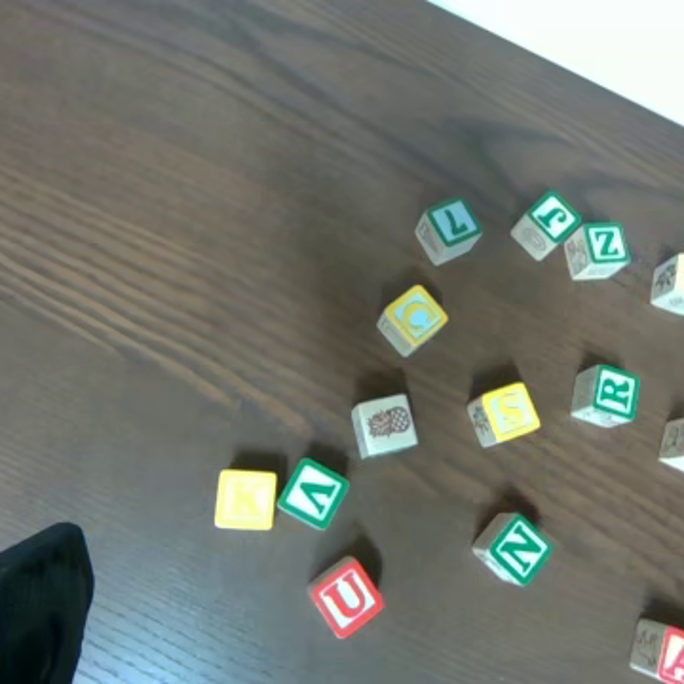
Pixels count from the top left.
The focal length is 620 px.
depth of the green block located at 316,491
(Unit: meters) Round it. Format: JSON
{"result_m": 0.34}
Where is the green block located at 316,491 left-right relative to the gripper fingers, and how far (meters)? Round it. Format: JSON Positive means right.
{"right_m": -0.04}
